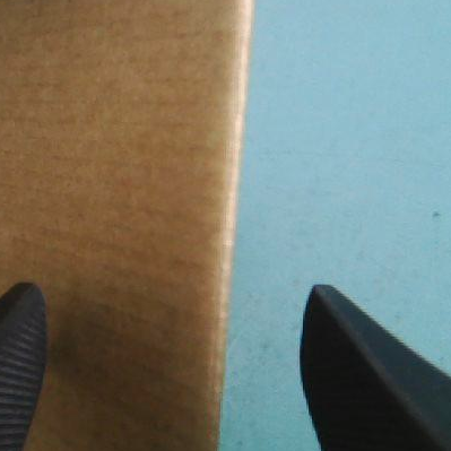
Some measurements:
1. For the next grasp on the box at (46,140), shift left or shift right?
left
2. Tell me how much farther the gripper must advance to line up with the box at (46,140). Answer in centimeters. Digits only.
2.7
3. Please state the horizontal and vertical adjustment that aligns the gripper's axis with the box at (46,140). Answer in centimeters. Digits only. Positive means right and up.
(-3.1, 3.4)
